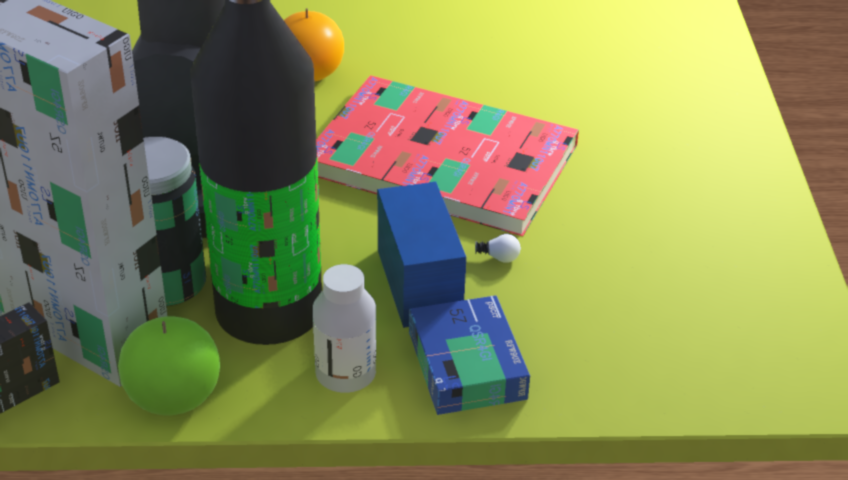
The distance of the bulb seen at (500, 248) from the box seen at (468, 355) is about 141 mm.
Depth comparison of the point at (245, 132) and the bulb seen at (500, 248): the farther is the bulb seen at (500, 248).
Measured from the camera, the block seen at (419, 247) is 1127 mm away.
